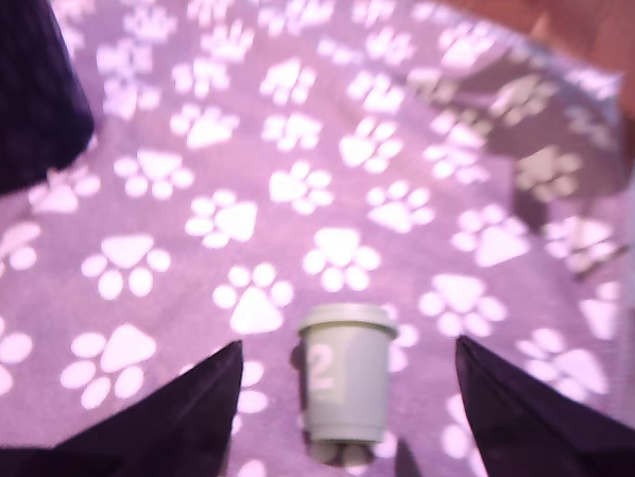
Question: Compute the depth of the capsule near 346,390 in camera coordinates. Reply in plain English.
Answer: Roughly 13.2 centimeters from the viewpoint.

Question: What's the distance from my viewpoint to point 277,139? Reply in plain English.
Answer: The camera is 20.3 centimeters from point 277,139.

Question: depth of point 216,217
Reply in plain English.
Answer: Depth: 18.0 centimeters.

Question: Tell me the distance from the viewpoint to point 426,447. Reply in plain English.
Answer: Maybe 14.7 centimeters.

